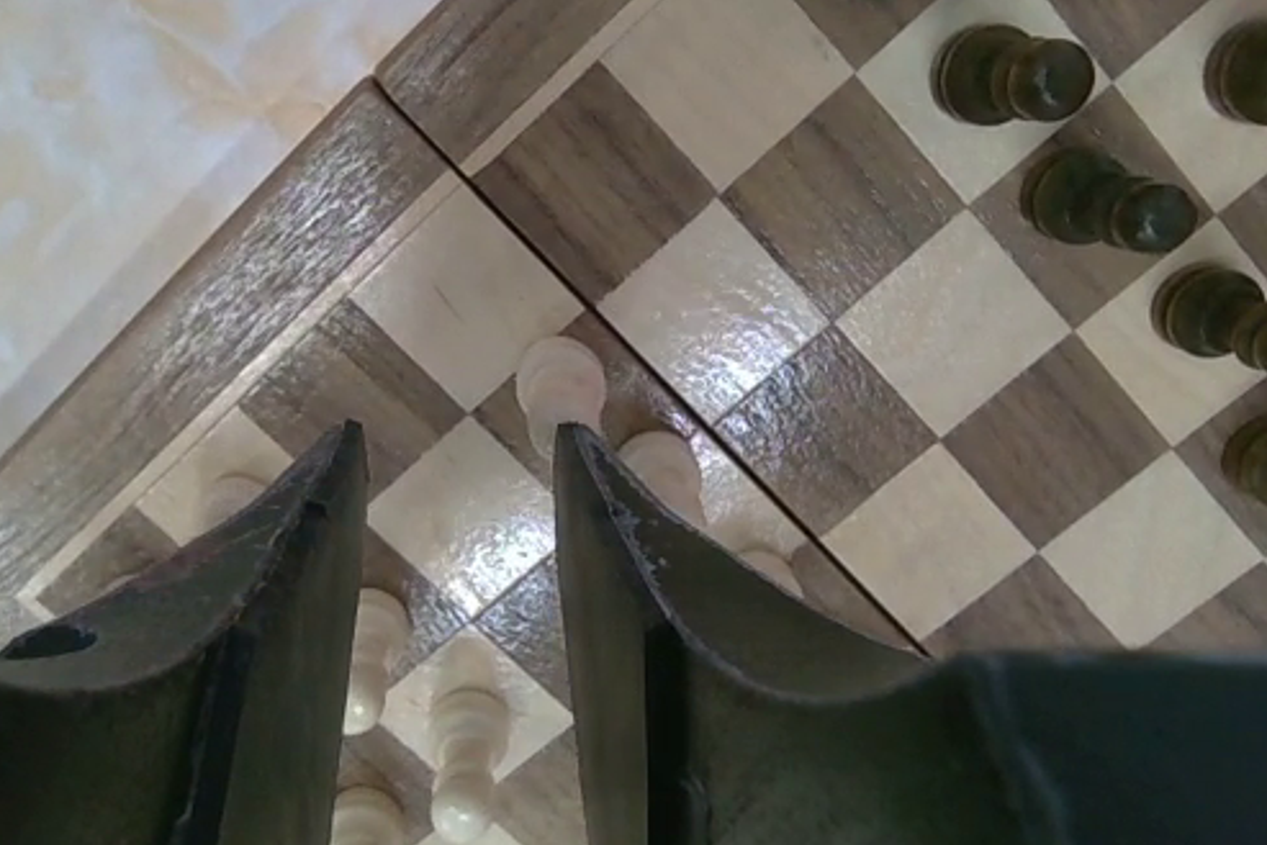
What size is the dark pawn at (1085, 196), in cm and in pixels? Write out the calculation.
True span ≈ 2.7 cm
Opposite edges: (1024, 189), (1197, 211)
Span in pixels = √((1197 - 1024)² + (211 - 189)²) = 174 px
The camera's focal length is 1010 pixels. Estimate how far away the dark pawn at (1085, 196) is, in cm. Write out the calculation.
Distance = focal length × true span / span in pixels = 1010 × 2.7 / 174 = 15.7 cm
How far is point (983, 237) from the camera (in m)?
0.17
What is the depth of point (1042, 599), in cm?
18.9
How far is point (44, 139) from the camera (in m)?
0.20
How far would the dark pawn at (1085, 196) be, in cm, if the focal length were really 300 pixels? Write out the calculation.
Distance = focal length × true span / span in pixels = 300 × 2.7 / 174 = 4.7 cm
